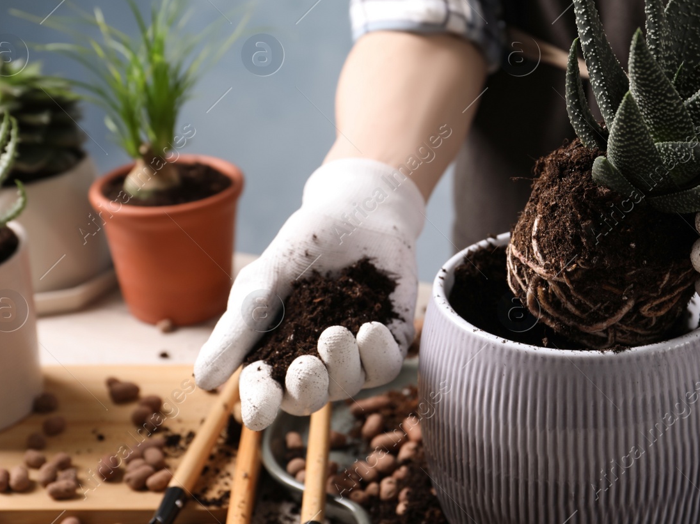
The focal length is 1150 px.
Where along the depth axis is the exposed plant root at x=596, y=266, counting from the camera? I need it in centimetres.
Roughly 56.1 centimetres.
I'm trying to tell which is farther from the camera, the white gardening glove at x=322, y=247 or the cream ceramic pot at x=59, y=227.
It's the cream ceramic pot.
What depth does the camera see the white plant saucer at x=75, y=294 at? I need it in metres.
Close to 0.911 metres.
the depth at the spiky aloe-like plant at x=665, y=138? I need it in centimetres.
Maybe 55.1 centimetres.
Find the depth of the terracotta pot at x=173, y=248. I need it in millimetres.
About 872 millimetres from the camera.
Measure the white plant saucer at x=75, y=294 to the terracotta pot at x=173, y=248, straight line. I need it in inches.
It comes to 4.0 inches.
